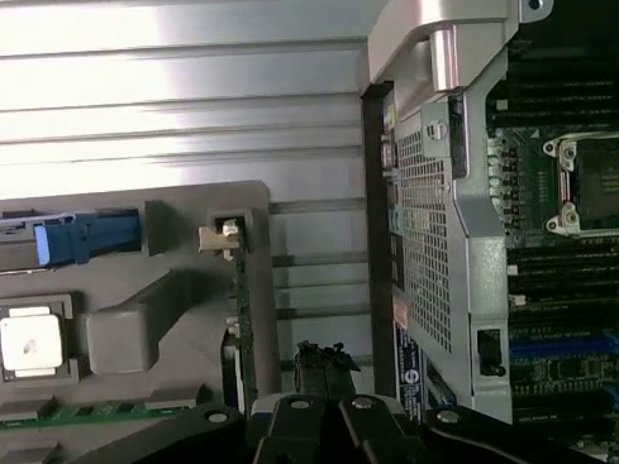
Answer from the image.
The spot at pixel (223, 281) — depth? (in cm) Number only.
36.9

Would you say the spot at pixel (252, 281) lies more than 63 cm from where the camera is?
No

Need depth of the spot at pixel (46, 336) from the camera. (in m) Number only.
0.348

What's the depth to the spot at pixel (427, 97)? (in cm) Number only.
24.5

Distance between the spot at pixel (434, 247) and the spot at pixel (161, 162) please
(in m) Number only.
0.215

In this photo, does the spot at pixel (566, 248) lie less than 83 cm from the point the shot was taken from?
Yes

